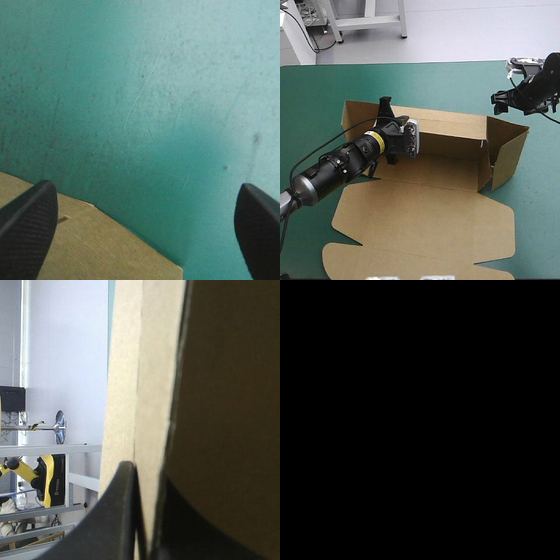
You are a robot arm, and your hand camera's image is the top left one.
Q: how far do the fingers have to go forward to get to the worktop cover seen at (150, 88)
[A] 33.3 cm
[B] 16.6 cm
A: [B] 16.6 cm
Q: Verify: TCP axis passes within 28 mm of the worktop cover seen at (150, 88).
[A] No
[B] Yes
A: [B] Yes
